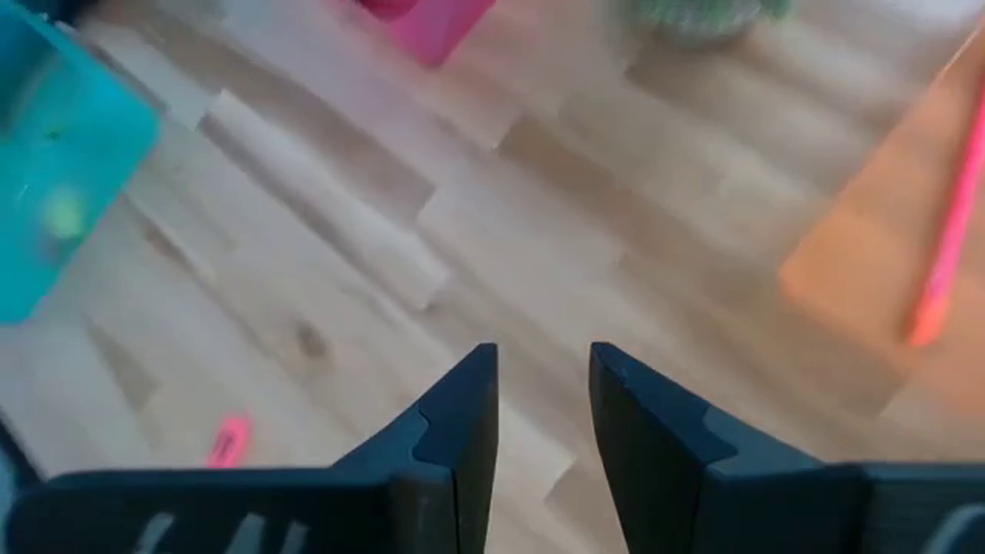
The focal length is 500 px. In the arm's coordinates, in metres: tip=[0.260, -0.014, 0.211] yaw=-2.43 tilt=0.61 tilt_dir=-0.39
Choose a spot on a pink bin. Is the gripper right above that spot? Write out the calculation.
Pink bin: at (428, 23)
Spot straight below the gripper: (621, 365)
Offset right in the picture ≈ -0.134 m
Offset up in the picture ≈ 0.257 m
Picture right, in the arm's axes = (cos(yaw), sin(yaw)) = (cos(-2.43), sin(-2.43)) = (-0.757, -0.653)
Picture up, in the arm's axes = (-sin(yaw), cos(yaw)) = (0.653, -0.757)
Move = offset right × picture right + offset up × picture up = -0.134 × (-0.757, -0.653) + 0.257 × (0.653, -0.757) = (0.269, -0.107) m
Target = tip + move = (0.260, -0.014) + (0.269, -0.107) = (0.529, -0.121) m
Distance to move = √(0.269² + (-0.107)²) = 0.289 m
Lined up (within 0.02 m)? 0.289 ≥ 0.02, so no
